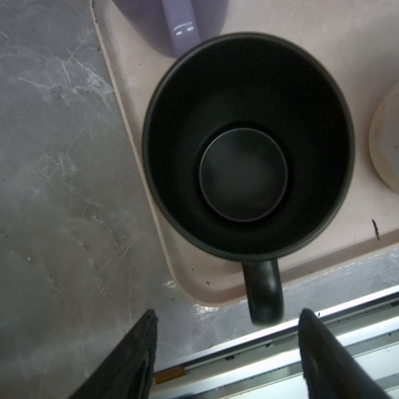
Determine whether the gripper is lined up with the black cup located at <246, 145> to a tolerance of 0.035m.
no
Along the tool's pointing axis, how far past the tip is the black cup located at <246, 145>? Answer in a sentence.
Measured along the approach axis, the fingertips are short of the black cup located at <246, 145> by 0.106m.
